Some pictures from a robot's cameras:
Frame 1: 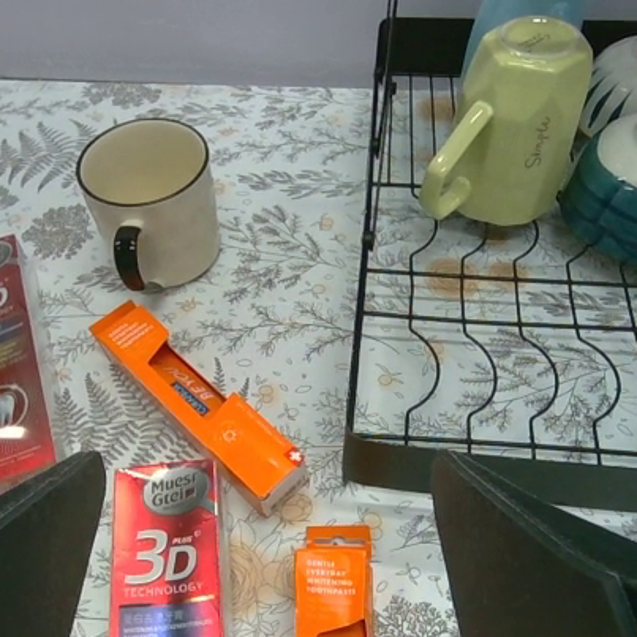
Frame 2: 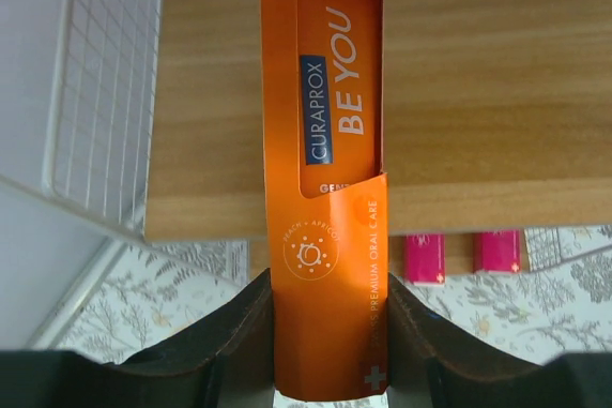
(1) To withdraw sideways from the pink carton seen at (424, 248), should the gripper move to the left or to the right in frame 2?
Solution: left
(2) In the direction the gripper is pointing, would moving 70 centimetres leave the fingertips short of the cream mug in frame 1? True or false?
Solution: False
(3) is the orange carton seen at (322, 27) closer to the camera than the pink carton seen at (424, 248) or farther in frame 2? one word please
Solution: closer
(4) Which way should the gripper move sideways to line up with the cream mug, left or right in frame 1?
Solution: left
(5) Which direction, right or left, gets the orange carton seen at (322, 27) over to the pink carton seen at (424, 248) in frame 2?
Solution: right
